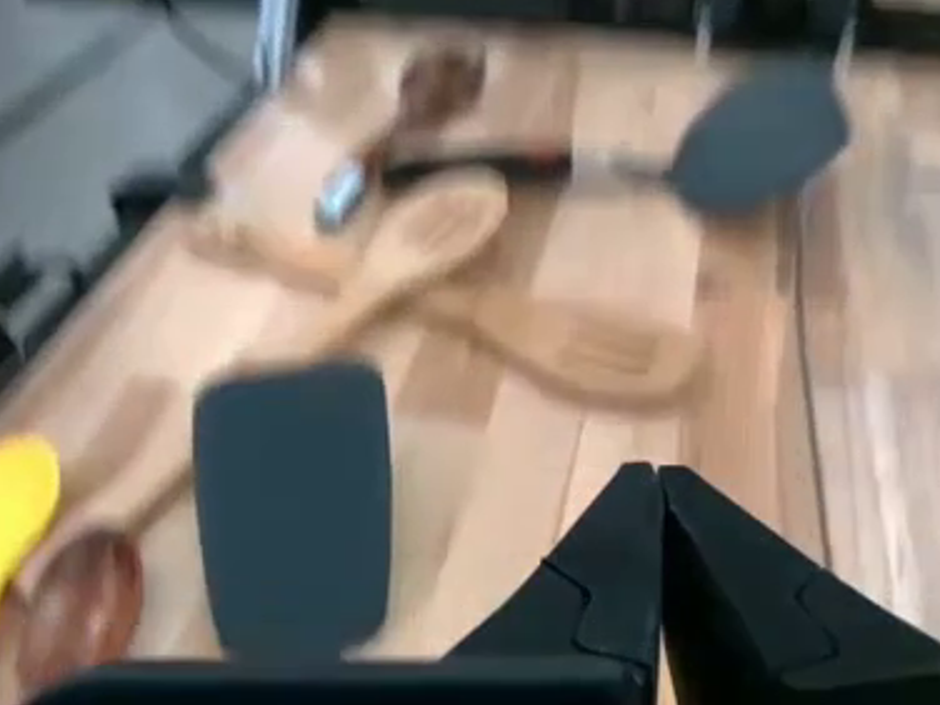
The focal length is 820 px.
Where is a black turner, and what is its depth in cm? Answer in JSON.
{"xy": [293, 433], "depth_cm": 32.7}
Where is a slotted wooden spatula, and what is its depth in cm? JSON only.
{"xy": [611, 358], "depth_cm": 39.8}
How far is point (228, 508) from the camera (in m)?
0.31
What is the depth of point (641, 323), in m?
0.41
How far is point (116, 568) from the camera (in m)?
0.31
